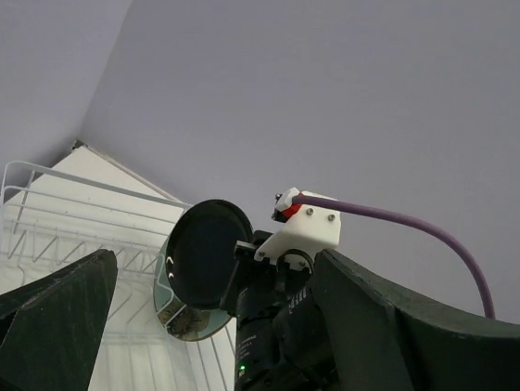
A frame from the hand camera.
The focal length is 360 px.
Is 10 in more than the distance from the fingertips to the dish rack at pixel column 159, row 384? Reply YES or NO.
NO
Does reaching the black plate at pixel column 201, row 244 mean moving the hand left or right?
left
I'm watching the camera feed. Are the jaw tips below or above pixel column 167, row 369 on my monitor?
above
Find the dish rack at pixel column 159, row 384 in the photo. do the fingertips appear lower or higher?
higher
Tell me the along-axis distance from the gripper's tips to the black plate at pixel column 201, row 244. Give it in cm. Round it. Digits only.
21
